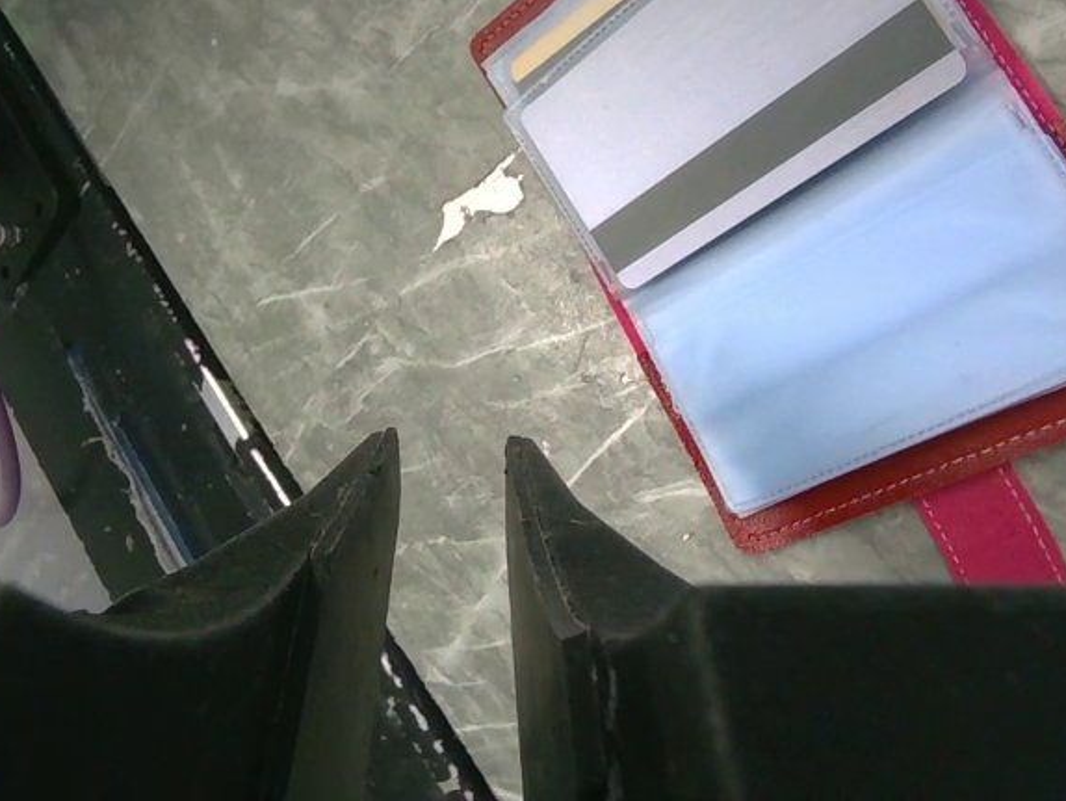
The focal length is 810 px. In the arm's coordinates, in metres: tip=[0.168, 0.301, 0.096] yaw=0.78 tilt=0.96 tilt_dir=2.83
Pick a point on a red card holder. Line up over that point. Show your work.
Red card holder: pixel (970, 452)
Spot straight below the gripper: (630, 404)
Offset right in the picture ≈ 0.081 m
Offset up in the picture ≈ -0.004 m
Picture right, in the arm's axes = (cos(yaw), sin(yaw)) = (cos(0.78), sin(0.78)) = (0.711, 0.703)
Picture up, in the arm's axes = (-sin(yaw), cos(yaw)) = (-0.703, 0.711)
Move = offset right * picture right + offset up * picture up = 0.081 * (0.711, 0.703) + (-0.004) * (-0.703, 0.711) = (0.060, 0.054) m
Target = tip + move = (0.168, 0.301) + (0.060, 0.054) = (0.228, 0.355) m
Distance to move = sqrt(0.060^2 + 0.054^2) = 0.081 m
Lined up before the move (within 0.02 m)? 0.081 >= 0.02, so no
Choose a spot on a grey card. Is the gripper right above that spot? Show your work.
Grey card: pixel (779, 49)
Spot straight below the gripper: (630, 404)
Offset right in the picture ≈ 0.042 m
Offset up in the picture ≈ 0.084 m
Picture right, in the arm's axes = (cos(yaw), sin(yaw)) = (cos(0.78), sin(0.78)) = (0.711, 0.703)
Picture up, in the arm's axes = (-sin(yaw), cos(yaw)) = (-0.703, 0.711)
Move = offset right * picture right + offset up * picture up = 0.042 * (0.711, 0.703) + 0.084 * (-0.703, 0.711) = (-0.029, 0.089) m
Target = tip + move = (0.168, 0.301) + (-0.029, 0.089) = (0.139, 0.390) m
Distance to move = sqrt((-0.029)^2 + 0.089^2) = 0.094 m
Lined up (within 0.02 m)? 0.094 >= 0.02, so no
